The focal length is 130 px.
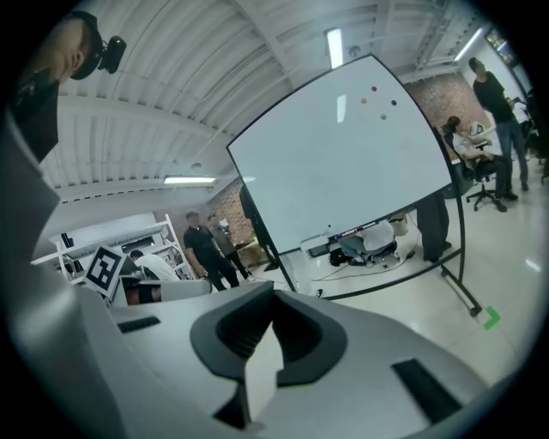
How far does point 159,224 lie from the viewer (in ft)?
6.883

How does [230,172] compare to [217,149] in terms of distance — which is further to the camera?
[230,172]

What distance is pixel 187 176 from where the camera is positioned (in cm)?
223.3

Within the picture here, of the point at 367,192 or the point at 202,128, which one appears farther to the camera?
the point at 202,128

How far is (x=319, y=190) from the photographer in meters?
0.688

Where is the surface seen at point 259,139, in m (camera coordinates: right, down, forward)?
(-0.099, -0.521, 0.770)

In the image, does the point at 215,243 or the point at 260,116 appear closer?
the point at 260,116

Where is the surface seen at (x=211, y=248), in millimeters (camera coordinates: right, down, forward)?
(-1094, 513, 2090)

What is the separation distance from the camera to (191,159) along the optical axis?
239.2cm

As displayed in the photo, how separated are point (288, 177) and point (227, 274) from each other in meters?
2.080

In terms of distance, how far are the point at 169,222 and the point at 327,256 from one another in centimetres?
313.7

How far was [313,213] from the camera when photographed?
0.729m

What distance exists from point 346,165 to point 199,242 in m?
2.221

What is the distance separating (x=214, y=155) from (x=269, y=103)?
1.659 meters

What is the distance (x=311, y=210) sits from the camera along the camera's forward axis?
0.728 m

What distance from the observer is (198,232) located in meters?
2.009

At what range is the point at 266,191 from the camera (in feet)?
2.725
